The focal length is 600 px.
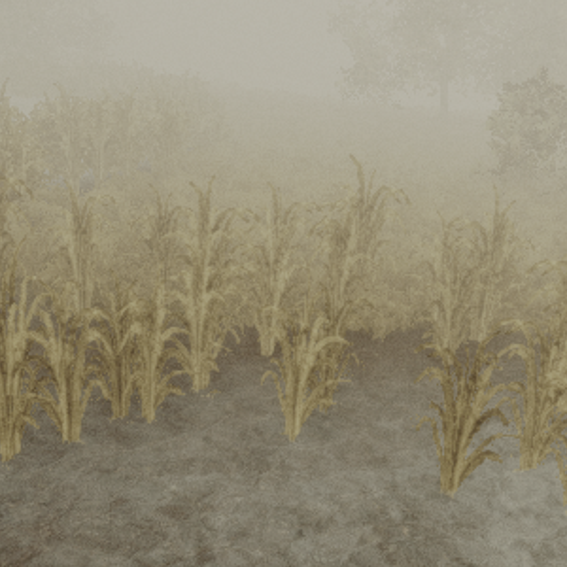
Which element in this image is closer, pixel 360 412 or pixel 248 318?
pixel 360 412

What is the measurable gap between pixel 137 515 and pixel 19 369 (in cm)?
145

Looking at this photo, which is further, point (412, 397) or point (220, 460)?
point (412, 397)

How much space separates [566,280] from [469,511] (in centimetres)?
248

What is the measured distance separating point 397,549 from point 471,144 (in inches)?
700

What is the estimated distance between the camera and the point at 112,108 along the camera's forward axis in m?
13.1

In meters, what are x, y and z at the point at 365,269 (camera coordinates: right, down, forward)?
(1.07, -0.20, 7.55)

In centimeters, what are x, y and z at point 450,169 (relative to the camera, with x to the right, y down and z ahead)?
(490, -334, 1676)

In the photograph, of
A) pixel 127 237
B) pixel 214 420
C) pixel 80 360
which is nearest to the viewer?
pixel 80 360

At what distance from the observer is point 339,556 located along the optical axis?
177 inches

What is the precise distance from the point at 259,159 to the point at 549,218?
732 cm

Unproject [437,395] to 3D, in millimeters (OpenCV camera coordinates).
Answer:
(1631, 1138, 6297)

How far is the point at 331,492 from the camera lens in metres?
5.07

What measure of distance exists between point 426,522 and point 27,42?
3424cm

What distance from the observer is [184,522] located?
481 centimetres

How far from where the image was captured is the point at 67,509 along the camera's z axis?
495cm

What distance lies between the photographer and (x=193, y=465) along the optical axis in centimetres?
537

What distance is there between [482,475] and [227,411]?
2.39 meters

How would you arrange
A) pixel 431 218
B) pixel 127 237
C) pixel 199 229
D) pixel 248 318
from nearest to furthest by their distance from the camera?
pixel 199 229 → pixel 248 318 → pixel 127 237 → pixel 431 218

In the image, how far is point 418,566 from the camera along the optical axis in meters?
4.40

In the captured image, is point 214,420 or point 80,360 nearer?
point 80,360

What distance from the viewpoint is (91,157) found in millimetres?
13398
